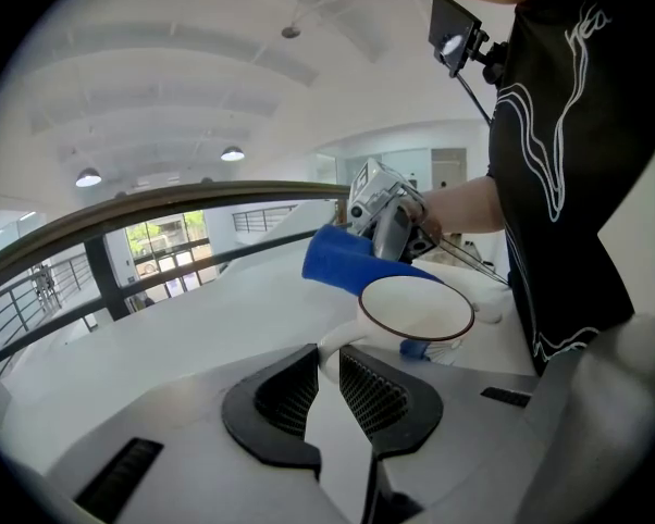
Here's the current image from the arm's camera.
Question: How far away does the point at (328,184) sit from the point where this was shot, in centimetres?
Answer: 87 cm

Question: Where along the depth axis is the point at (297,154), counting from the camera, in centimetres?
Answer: 360 cm

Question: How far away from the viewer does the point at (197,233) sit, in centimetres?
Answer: 556 cm

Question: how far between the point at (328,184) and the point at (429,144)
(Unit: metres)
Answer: 4.34 m

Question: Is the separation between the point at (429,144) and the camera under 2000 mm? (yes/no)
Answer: no

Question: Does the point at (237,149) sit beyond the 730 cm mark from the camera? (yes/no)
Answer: no

